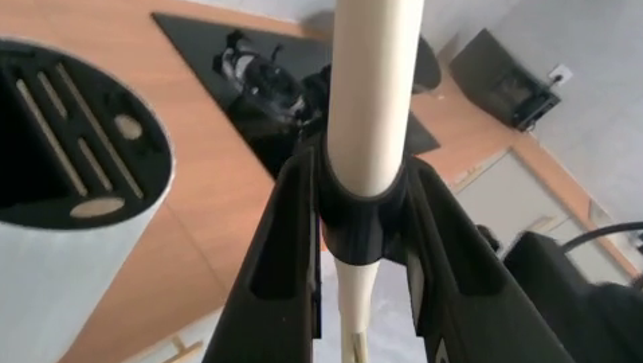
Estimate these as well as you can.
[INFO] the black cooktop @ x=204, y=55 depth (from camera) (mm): 768
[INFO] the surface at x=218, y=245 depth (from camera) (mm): 511
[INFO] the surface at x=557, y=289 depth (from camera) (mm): 167
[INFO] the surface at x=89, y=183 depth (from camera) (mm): 218
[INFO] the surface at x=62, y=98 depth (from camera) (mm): 239
